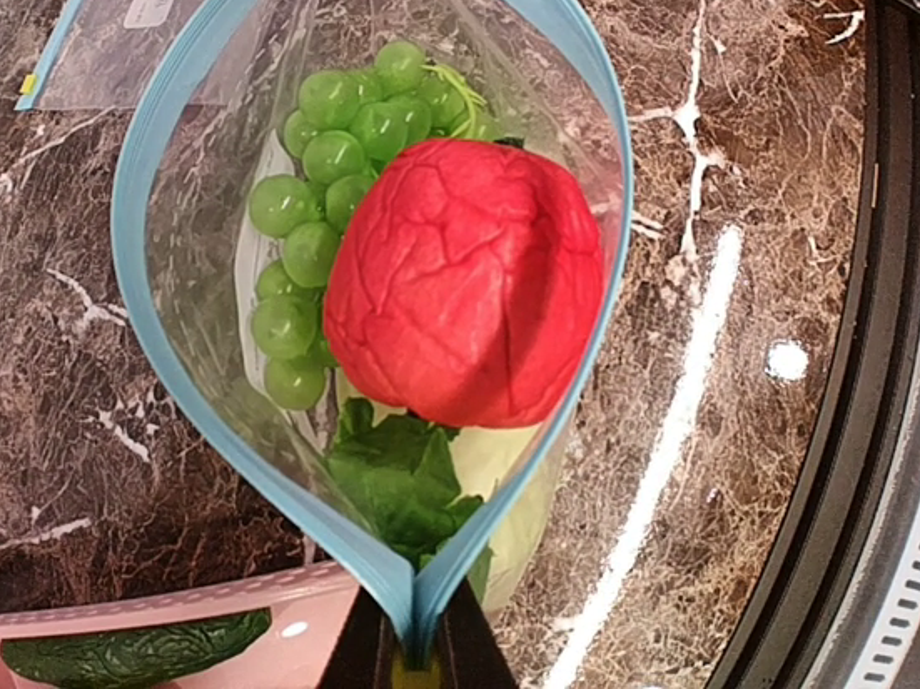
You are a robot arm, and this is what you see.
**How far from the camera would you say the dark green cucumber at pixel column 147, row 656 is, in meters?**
I'd say 0.201 meters.

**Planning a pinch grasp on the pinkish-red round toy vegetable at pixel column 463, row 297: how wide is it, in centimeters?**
Probably around 5.6 centimeters.

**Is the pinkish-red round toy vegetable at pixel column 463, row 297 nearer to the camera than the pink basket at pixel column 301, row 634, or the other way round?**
The pinkish-red round toy vegetable.

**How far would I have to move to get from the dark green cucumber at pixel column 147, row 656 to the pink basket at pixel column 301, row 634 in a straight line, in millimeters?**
73 millimeters

